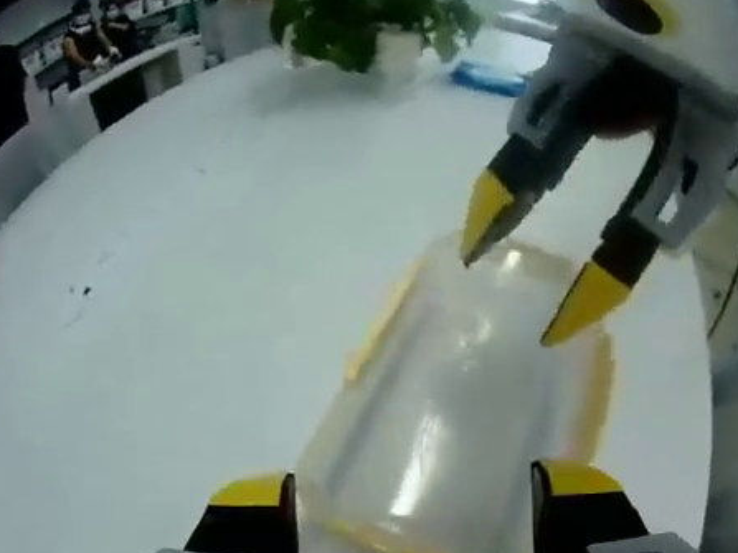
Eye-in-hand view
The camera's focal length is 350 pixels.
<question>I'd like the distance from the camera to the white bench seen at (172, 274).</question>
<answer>Close to 29.6 centimetres.</answer>
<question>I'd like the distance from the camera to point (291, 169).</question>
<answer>Close to 39.7 centimetres.</answer>
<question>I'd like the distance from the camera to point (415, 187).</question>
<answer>Close to 35.9 centimetres.</answer>
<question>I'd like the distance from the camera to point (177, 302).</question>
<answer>Close to 27.3 centimetres.</answer>
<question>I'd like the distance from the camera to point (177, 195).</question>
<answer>Close to 38.6 centimetres.</answer>
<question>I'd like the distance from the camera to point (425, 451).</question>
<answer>Close to 18.7 centimetres.</answer>
